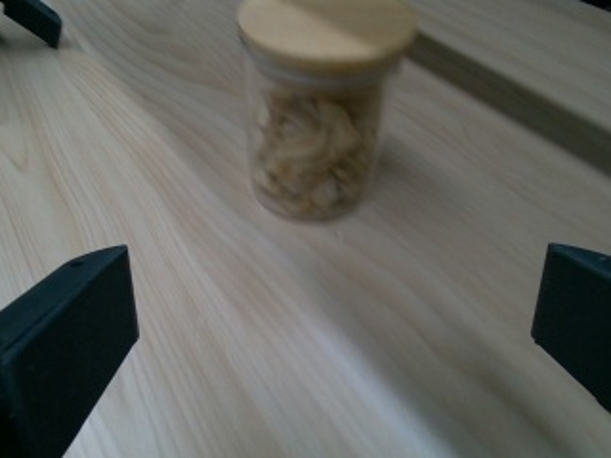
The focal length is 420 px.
The nearer to the camera, of the spot at (520, 266) and the spot at (251, 340), is the spot at (251, 340).
The distance from the camera to the spot at (155, 172) is 25.7 centimeters.
In camera coordinates, the spot at (533, 264) has a depth of 23.0 centimeters.
From the viewpoint of this photo, the spot at (539, 105) is 33.1 centimeters away.
From the lens, the spot at (407, 292) is about 21.3 centimeters away.
The z-distance from the camera to the spot at (537, 260) is 23.2 centimeters.
In the real scene, the spot at (407, 292) and the spot at (251, 340) are separated by 8.2 centimeters, point to point.
The segment joining the spot at (537, 260) and the spot at (533, 264) has a length of 0.4 centimeters.
